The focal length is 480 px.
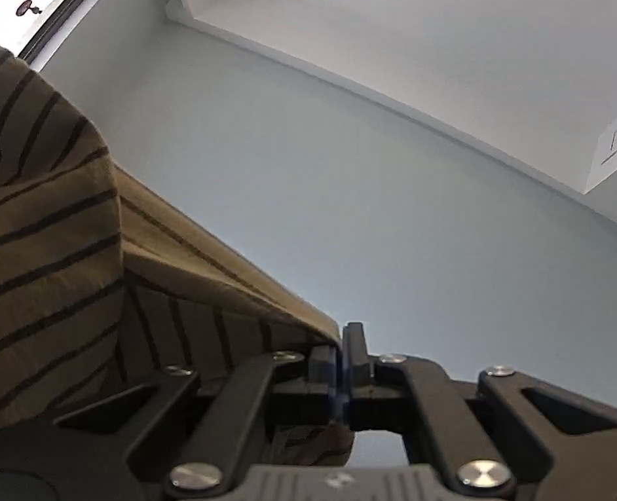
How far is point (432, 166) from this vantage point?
2129 mm

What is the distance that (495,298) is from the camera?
6.386 ft

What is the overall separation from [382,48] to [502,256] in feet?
3.666

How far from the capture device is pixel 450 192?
208.9 cm

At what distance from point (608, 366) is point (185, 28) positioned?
8.671ft

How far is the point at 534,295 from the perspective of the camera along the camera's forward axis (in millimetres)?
1941

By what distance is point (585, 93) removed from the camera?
169.3 cm

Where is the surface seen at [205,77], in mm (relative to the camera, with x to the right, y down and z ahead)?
(-508, -836, 2290)

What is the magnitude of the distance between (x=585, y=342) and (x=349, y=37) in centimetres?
178.3

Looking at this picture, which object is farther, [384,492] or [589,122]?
[589,122]

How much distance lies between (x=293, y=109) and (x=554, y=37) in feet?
3.916

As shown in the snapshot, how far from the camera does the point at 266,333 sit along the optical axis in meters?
0.129

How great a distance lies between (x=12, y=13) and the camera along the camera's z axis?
90.08 inches

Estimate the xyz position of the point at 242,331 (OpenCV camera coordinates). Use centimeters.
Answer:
(-1.7, 2.1, 13.0)

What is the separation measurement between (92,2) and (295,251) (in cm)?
146.5

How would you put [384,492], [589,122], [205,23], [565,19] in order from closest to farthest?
1. [384,492]
2. [565,19]
3. [589,122]
4. [205,23]

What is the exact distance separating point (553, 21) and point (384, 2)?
0.743m

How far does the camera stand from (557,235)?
2016 mm

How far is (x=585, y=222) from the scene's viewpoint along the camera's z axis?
6.651 feet

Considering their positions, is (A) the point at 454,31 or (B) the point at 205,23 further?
(B) the point at 205,23

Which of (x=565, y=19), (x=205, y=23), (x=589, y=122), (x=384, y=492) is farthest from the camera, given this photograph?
(x=205, y=23)

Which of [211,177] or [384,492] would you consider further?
[211,177]

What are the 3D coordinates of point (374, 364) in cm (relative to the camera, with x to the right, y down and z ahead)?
(1.4, 2.5, 10.7)
